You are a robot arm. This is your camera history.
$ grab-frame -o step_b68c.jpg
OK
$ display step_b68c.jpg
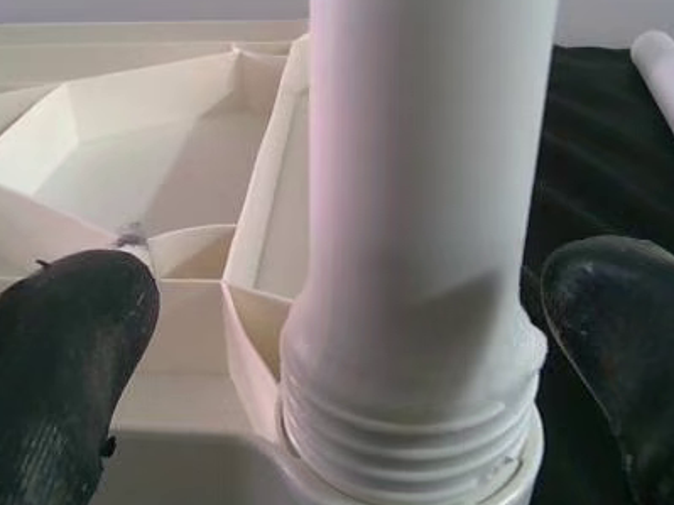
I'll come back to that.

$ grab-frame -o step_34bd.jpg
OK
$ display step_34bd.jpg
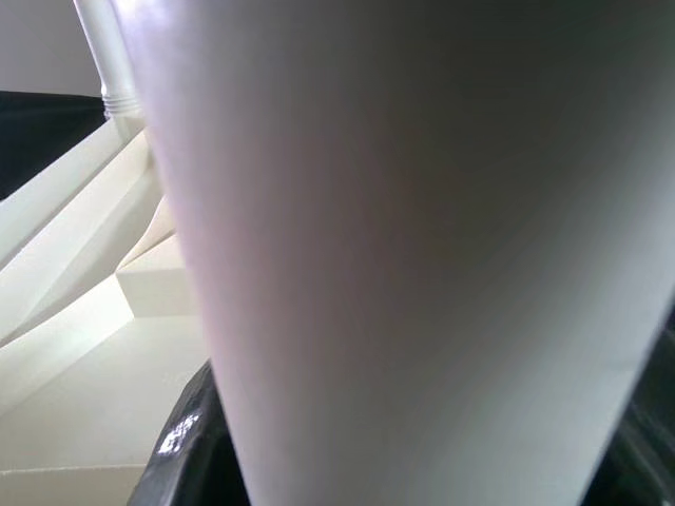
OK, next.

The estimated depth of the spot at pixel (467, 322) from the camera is 56 mm.
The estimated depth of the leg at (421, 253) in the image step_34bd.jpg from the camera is 53 mm.
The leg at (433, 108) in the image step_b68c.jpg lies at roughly 83 mm from the camera.
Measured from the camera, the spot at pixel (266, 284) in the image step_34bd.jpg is 60 mm away.
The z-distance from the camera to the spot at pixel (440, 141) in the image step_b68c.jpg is 86 mm.
